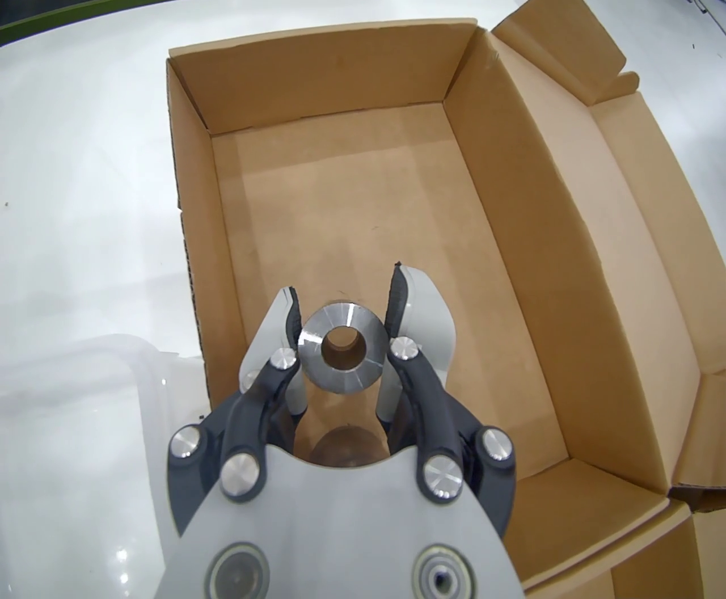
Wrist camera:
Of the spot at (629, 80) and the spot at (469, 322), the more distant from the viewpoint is the spot at (629, 80).
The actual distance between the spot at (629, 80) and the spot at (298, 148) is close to fourteen inches.
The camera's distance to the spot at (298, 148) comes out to eight inches.
